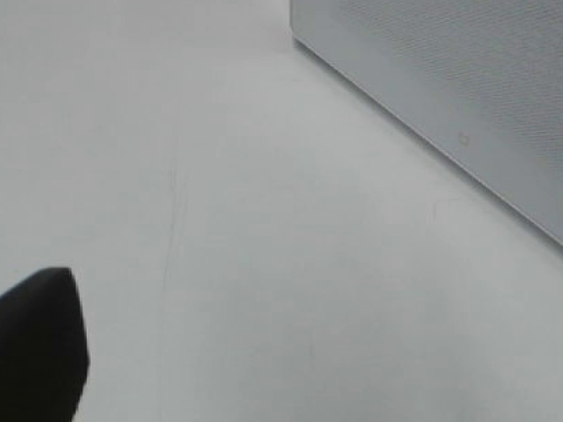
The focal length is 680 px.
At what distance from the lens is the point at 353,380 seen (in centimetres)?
38.1

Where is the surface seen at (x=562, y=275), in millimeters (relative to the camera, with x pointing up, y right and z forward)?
(-40, 172, 413)

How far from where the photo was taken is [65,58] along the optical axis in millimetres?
541

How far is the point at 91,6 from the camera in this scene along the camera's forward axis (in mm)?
578

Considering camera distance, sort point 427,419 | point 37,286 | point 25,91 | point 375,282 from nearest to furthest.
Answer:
point 37,286 < point 427,419 < point 375,282 < point 25,91

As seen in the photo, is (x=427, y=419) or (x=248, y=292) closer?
(x=427, y=419)

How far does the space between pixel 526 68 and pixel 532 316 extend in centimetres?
14.7

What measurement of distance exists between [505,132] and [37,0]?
41.3 cm

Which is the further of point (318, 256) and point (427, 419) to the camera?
point (318, 256)

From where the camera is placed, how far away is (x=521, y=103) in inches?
14.58

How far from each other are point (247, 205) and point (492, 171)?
0.527 ft

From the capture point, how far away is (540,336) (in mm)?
391

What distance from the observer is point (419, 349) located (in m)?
0.389

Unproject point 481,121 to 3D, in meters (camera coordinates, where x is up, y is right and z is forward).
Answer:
(0.055, 0.123, 0.407)

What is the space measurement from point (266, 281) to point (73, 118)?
197 mm

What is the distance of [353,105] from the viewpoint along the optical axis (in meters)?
0.501

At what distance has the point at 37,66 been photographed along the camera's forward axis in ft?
1.760

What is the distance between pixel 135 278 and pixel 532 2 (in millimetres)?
275

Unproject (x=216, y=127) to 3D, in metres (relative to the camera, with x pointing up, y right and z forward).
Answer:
(0.061, -0.047, 0.493)

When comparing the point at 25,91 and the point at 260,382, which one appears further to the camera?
the point at 25,91

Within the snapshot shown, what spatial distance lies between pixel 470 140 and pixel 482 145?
11 millimetres

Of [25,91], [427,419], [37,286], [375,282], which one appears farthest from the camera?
[25,91]

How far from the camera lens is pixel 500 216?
43.9 centimetres
